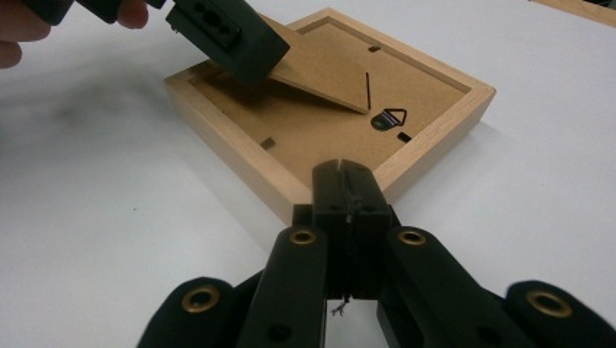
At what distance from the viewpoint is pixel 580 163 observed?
16.6 centimetres

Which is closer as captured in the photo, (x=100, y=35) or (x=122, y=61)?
(x=122, y=61)

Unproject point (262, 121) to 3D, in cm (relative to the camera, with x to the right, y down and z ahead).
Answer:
(-2.0, -2.3, 14.0)

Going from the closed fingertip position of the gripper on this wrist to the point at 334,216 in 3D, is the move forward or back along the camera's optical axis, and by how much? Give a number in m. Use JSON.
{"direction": "back", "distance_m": 0.039}

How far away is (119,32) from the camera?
248 mm

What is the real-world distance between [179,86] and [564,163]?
203 mm

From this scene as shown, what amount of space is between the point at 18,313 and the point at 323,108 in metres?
0.147

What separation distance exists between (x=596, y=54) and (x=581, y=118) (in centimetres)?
8.4

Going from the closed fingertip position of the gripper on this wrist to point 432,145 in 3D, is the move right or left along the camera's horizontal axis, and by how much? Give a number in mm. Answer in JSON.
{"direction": "right", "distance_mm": 39}

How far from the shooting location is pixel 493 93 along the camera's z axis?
6.02 inches

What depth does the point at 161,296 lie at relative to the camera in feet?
0.404

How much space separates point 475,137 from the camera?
0.178 m

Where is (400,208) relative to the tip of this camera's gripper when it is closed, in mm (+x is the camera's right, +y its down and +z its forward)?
(35, 10, 36)

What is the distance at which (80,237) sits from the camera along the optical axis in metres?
0.139

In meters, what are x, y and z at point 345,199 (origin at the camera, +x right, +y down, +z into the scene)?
(0.009, 0.006, 0.077)

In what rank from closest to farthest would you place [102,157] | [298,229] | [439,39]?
[298,229], [102,157], [439,39]

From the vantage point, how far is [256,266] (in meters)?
0.131

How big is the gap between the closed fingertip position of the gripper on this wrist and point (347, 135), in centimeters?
3.1

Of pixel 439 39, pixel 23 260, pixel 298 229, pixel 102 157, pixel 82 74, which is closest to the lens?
pixel 298 229

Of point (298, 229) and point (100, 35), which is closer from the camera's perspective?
point (298, 229)

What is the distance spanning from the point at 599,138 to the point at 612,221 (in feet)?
0.194

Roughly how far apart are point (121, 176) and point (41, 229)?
3.9 centimetres

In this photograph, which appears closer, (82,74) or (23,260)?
(23,260)

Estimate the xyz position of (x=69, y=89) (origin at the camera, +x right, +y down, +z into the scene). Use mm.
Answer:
(-155, -55, 204)

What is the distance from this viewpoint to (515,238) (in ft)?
0.456

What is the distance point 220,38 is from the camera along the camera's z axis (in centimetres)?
11.3

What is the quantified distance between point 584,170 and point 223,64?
0.611ft
